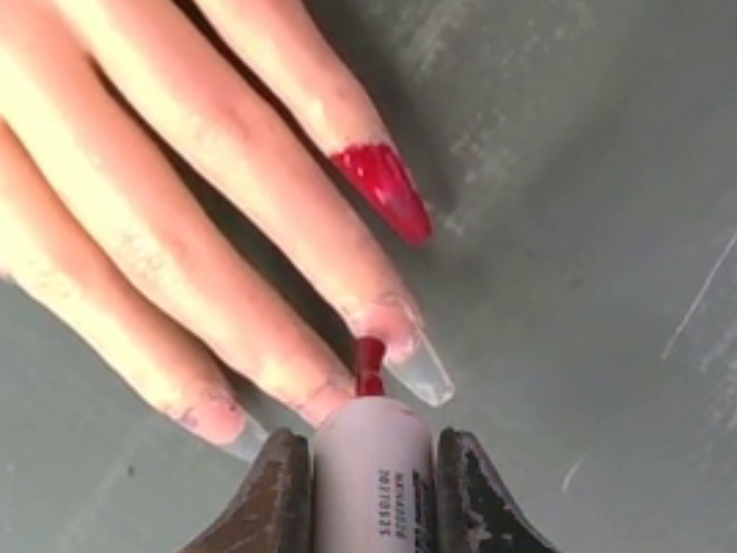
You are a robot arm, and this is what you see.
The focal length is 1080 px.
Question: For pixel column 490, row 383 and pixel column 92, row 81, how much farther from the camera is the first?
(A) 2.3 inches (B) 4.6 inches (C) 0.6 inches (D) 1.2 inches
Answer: D

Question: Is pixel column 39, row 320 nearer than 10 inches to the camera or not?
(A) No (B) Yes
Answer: B

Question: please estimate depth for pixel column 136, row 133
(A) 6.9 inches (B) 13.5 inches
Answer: A

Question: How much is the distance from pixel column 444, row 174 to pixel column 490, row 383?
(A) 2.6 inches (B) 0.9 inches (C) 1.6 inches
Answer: C

